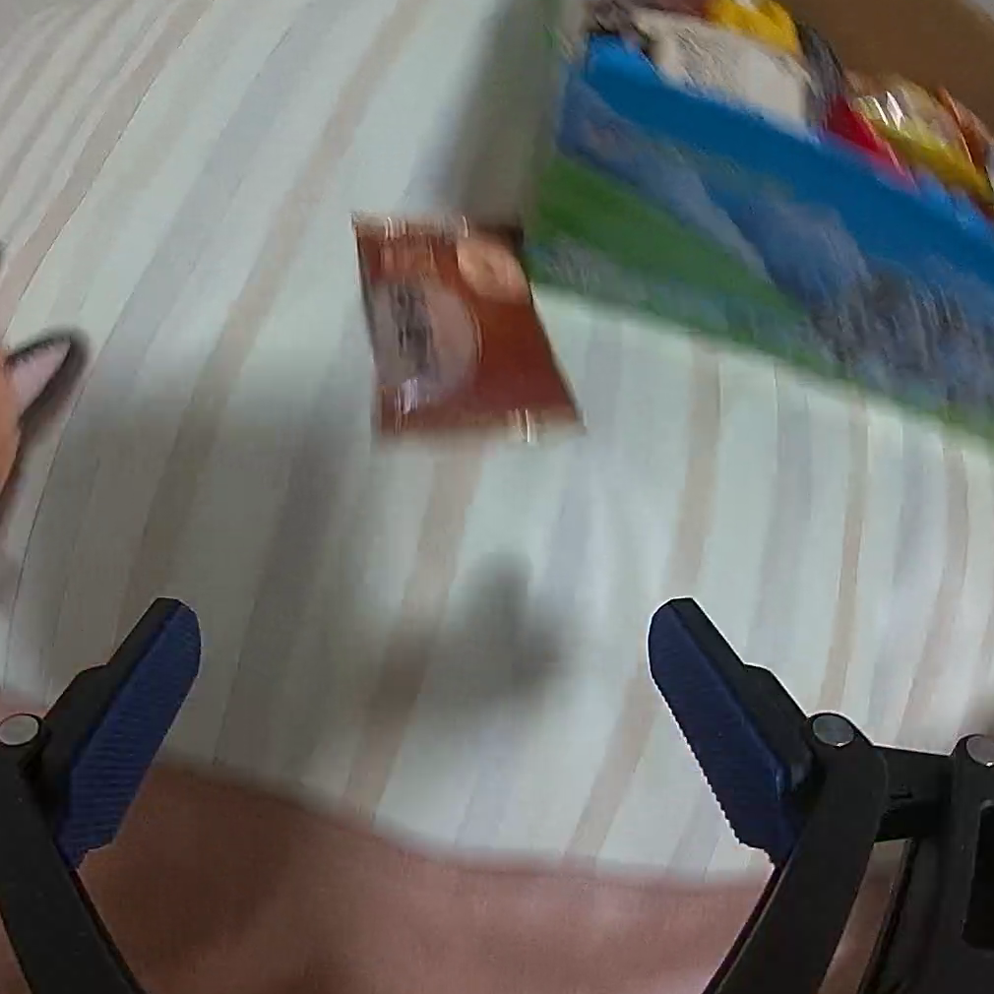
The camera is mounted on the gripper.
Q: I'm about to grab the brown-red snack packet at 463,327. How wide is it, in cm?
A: Approximately 5.9 cm
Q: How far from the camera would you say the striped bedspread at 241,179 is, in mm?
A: Approximately 207 mm
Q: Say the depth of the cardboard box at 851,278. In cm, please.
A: Approximately 15.2 cm
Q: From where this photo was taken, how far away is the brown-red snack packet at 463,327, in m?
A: Approximately 0.201 m
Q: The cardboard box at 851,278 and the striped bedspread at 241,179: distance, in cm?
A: Approximately 21.6 cm
